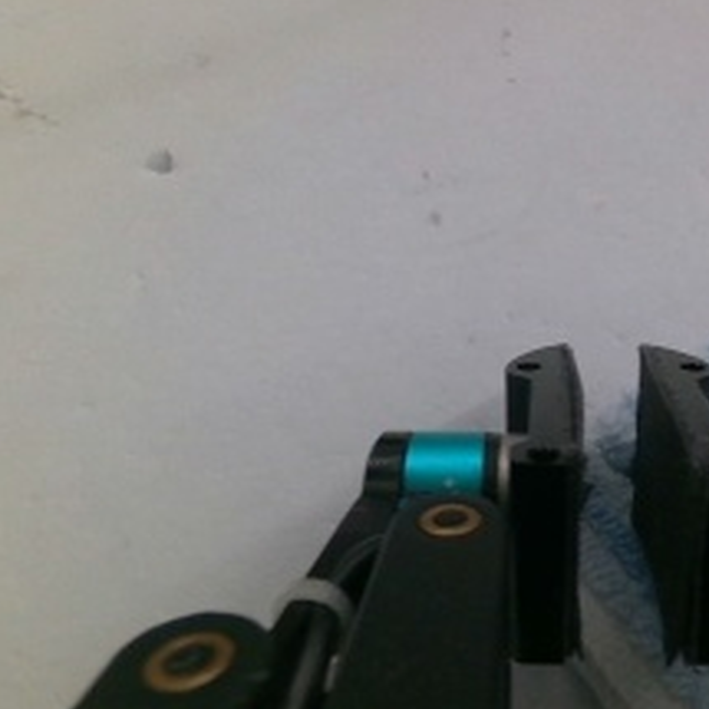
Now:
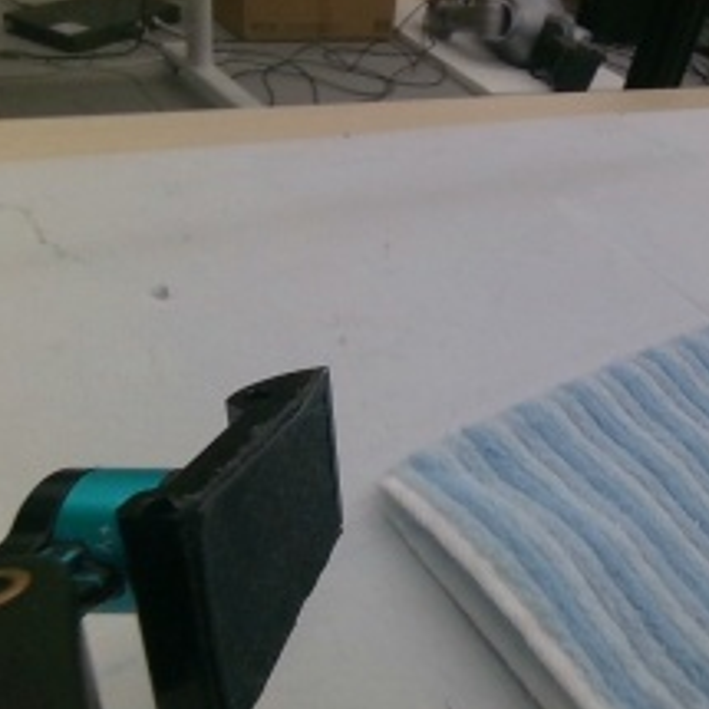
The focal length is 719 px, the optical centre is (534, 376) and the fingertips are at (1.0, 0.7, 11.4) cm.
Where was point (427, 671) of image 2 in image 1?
out of view
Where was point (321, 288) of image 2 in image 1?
[403, 128]
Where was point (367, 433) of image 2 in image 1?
[476, 392]
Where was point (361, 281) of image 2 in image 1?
[466, 109]
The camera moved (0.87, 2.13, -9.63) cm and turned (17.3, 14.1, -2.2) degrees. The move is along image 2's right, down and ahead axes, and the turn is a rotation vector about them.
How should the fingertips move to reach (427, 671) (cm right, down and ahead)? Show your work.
In image 1: out of view, so can't triangulate
Depth ≈ 15.7 cm
Right of the camera = (x − centre x) × depth / focal length = (427 − 534) × 15.7 / 719 = -2.3 cm
Down from the camera = (y − centre y) × depth / focal length = (671 − 376) × 15.7 / 719 = 6.4 cm
From the fingertips = (right, down, depth) − fingertips = (-2.3, 6.4, 15.7) − (1.0, 0.7, 11.4) = (-3.3, 5.7, 4.3) cm
Would closing now pinch that exact spot? no
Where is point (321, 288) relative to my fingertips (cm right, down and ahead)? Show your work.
In image 1: (403, 128)
Lens distortion: small
Without the rotation = (403, 128) rotated by (-17.3, -14.1, 2.2) degrees = (226, 337)
Shift in x = 226 − 321 = -95 px
Pixels from centre = 226 − 534 = -308 px
Depth = (focal length × move right − pixels from centre × move ahead) / shift = (719 × 0.87 − (-308) × (-9.63)) / (-95) = (625.53 − 2966.04) / (-95) = -2340.51 / (-95) = 24.6 cm
Right of the camera = (x − centre x) × depth / focal length = (321 − 534) × 24.6 / 719 = -7.3 cm
Down from the camera = (y − centre y) × depth / focal length = (288 − 376) × 24.6 / 719 = -3.0 cm
From the fingertips = (right, down, depth) − fingertips = (-7.3, -3.0, 24.6) − (1.0, 0.7, 11.4) = (-8.3, -3.7, 13.2) cm
Would closing now pinch that exact spot? no
